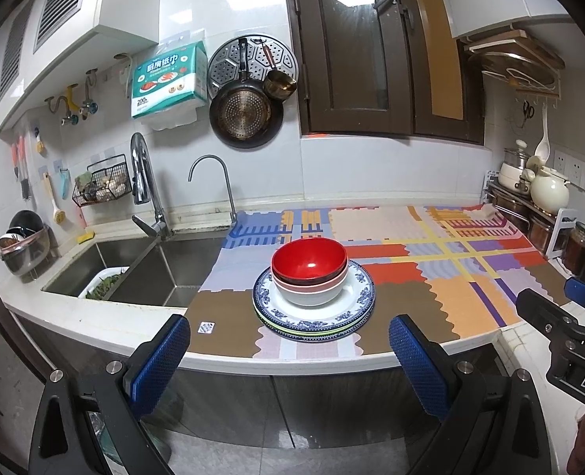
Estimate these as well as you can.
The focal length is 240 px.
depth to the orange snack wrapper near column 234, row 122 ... Not in frame
sink in frame ... Yes
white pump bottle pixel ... Not visible
